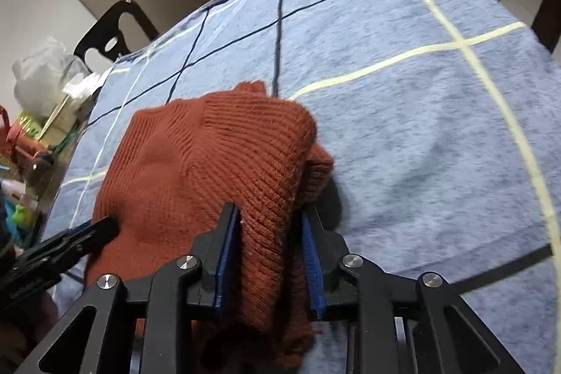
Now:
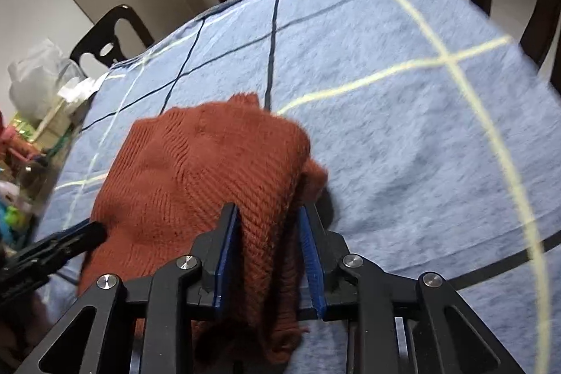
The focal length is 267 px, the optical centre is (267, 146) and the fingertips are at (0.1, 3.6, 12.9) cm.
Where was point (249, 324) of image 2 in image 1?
[257, 326]
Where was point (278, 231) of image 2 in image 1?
[285, 227]
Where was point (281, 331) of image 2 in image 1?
[293, 334]
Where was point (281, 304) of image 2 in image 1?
[292, 305]
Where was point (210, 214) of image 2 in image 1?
[218, 211]
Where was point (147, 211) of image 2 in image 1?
[151, 208]
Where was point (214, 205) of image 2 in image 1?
[222, 202]
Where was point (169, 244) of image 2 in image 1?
[174, 243]
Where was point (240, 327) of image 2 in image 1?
[250, 330]
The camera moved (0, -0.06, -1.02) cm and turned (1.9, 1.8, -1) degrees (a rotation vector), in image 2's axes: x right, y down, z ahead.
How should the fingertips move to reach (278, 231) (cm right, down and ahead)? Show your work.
In image 1: (285, 227)
Lens distortion: small
Corrected for the turn = (285, 227) rotated by (-1.9, -1.8, 1) degrees = (275, 237)
Disparity in y = 237 - 231 = 6 px, too small to triangulate
Depth ≈ 12.0 cm
Right of the camera ≈ 0.5 cm
Down from the camera ≈ 4.0 cm
From the fingertips = (right, down, depth) - fingertips = (0.5, 4.0, 12.0) - (0.1, 3.6, 12.9) = (0.4, 0.4, -0.9) cm
Between the fingers? yes
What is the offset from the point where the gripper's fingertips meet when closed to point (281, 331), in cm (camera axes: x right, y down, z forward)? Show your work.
In image 1: (293, 334)
Lens distortion: large, but it has little effect on this depth
Corrected for the turn = (293, 334) rotated by (-1.9, -1.8, 1) degrees = (282, 347)
Disparity in y = 347 - 331 = 16 px
Pixels from centre = 347 - 146 = 201 px
Depth = (focal length * move down - pixels from centre * move ahead) / disparity = (267 * (-0.06) - 201 * (-1.02)) / 16 = (-16.02 - (-205.02)) / 16 = 189 / 16 = 11.8 cm
Right of the camera ≈ 0.8 cm
Down from the camera ≈ 10.0 cm
From the fingertips = (right, down, depth) - fingertips = (0.8, 10.0, 11.8) - (0.1, 3.6, 12.9) = (0.7, 6.4, -1.1) cm
Between the fingers? no
